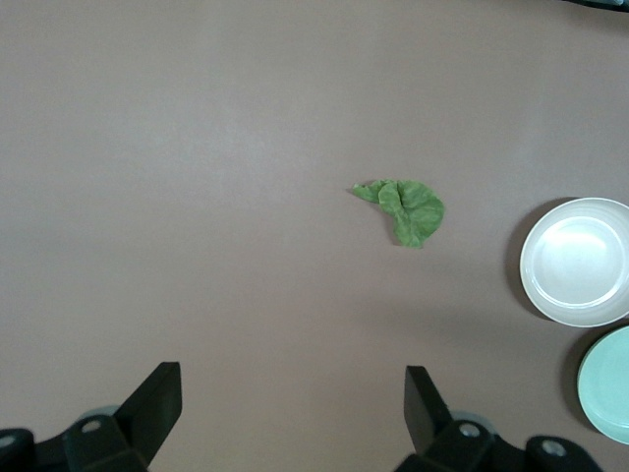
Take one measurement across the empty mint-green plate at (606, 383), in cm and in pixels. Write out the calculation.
Physical span ~ 15.3 cm
Edge pixels: (602, 336), (602, 433)
Span in pixels = 433 - 336 = 97 px
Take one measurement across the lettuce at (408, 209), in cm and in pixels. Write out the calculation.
Physical span ~ 11.6 cm
Edge pixels: (381, 180), (431, 234)
Span in pixels = sqrt((431 - 381)**2 + (234 - 180)**2) = 74 px
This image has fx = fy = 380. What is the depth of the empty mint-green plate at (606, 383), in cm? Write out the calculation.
Depth = focal length * physical span / span in pixels = 380 * 15.3 / 97 = 59.9 cm
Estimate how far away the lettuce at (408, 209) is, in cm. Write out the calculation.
Depth = focal length * physical span / span in pixels = 380 * 11.6 / 74 = 59.6 cm
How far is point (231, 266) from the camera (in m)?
0.629
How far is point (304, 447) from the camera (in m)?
0.648
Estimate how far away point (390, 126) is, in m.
0.594
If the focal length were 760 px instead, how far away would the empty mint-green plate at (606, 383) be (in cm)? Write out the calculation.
Depth = focal length * physical span / span in pixels = 760 * 15.3 / 97 = 119.9 cm
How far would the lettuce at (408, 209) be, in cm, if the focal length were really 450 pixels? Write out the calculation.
Depth = focal length * physical span / span in pixels = 450 * 11.6 / 74 = 70.5 cm
